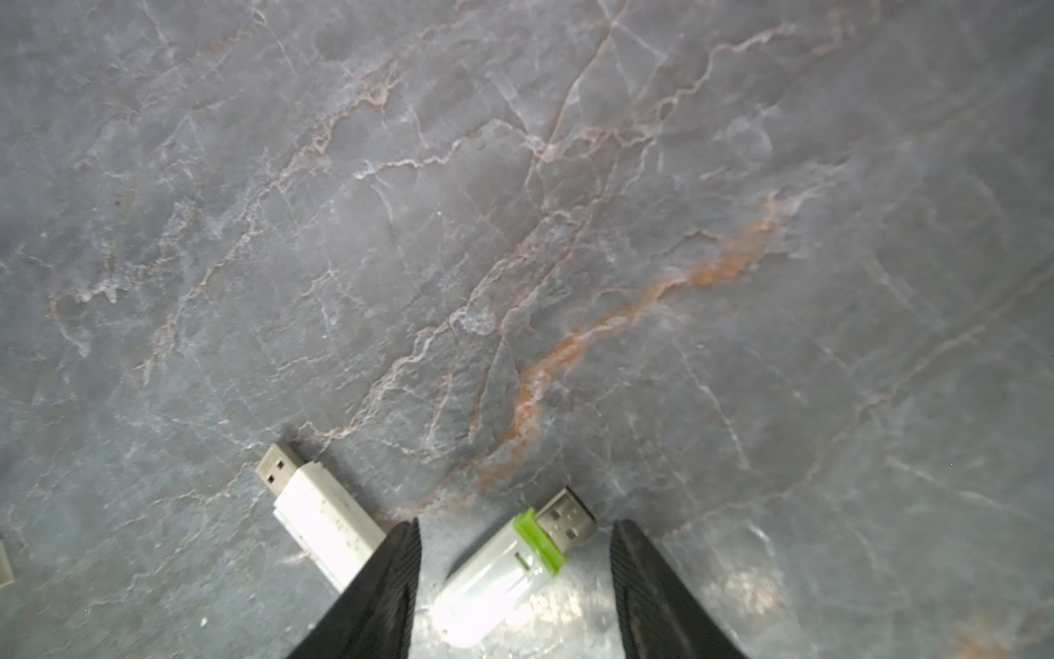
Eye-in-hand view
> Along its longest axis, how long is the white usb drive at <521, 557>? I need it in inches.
I'd guess 2.1 inches.
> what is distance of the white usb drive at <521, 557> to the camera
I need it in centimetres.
I'd estimate 9.8 centimetres.
